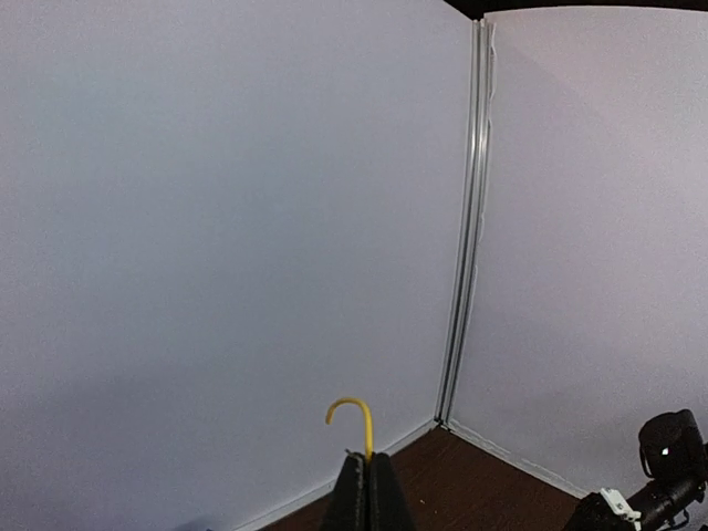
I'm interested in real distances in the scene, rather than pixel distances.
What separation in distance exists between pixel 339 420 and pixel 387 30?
0.68 metres

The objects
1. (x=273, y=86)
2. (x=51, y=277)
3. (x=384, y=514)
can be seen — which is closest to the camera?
(x=384, y=514)

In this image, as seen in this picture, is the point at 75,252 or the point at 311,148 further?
the point at 311,148

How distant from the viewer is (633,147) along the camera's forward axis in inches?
19.75

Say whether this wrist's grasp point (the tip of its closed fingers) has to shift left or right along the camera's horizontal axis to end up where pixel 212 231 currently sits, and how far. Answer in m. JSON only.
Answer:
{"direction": "left", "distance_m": 0.181}

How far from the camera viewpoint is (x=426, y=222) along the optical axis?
68.7 cm

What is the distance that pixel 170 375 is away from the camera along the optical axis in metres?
0.42

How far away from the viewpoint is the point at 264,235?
18.46 inches

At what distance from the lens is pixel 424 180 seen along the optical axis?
65.5cm

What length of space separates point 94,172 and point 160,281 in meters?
0.15

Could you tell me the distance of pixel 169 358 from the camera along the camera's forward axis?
1.355 feet

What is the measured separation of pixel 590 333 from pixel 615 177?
0.29m

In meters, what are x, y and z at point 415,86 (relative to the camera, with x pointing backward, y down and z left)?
(-0.582, -0.328, -0.089)

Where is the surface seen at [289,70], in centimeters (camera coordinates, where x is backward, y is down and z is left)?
(-42.3, -26.6, 9.5)

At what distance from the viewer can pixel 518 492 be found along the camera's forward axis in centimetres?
62.4

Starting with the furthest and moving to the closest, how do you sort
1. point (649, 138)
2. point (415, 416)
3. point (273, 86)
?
point (415, 416) → point (649, 138) → point (273, 86)

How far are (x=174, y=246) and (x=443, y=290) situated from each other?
0.55 m

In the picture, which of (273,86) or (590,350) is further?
(590,350)

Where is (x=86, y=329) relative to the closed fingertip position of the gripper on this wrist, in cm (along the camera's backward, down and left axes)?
(-24.1, 0.5, 30.9)

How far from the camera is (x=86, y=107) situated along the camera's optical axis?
10.99 inches

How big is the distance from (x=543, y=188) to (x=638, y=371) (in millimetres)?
392

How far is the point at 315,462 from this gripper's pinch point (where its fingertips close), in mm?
626

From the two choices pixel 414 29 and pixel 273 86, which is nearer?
pixel 273 86

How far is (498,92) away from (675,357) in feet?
2.03

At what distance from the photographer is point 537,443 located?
71.2 cm

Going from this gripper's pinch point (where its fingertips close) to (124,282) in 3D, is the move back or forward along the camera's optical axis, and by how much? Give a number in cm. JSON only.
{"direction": "forward", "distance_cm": 26.3}

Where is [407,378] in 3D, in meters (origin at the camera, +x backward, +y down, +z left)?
(-0.767, 0.216, -0.094)
